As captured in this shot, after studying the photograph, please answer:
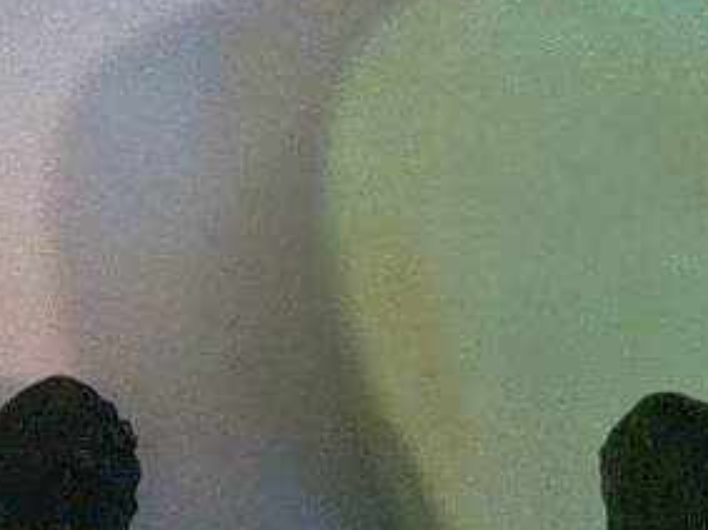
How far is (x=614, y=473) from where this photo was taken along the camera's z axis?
104 mm

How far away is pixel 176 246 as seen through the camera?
5.33 inches

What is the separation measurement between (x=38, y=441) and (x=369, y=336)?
0.191 feet

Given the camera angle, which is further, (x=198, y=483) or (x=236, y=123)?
(x=236, y=123)

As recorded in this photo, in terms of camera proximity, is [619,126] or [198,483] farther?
[619,126]

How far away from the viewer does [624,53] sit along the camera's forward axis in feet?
0.67

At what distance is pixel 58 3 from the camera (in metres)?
0.15

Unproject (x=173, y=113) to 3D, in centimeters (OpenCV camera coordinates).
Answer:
(-2.7, -2.2, 15.0)

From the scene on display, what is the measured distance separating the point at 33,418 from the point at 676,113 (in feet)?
0.52

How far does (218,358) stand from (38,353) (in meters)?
0.02

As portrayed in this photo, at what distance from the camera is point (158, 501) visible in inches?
4.41

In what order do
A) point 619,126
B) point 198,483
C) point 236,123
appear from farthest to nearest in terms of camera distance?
1. point 619,126
2. point 236,123
3. point 198,483

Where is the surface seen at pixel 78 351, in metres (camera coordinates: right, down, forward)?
(-0.033, 0.011, 0.119)

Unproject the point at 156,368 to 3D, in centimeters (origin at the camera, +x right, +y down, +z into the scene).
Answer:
(-2.5, 1.3, 12.2)

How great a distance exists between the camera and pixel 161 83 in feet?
0.50

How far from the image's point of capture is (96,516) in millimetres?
88

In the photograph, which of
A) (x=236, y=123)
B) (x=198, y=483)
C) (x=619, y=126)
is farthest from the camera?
(x=619, y=126)

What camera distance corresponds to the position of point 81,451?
8.5cm

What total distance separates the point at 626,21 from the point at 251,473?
132mm

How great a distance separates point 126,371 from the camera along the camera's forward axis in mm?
120

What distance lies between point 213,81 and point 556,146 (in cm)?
6.1

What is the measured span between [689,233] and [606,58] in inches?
1.45
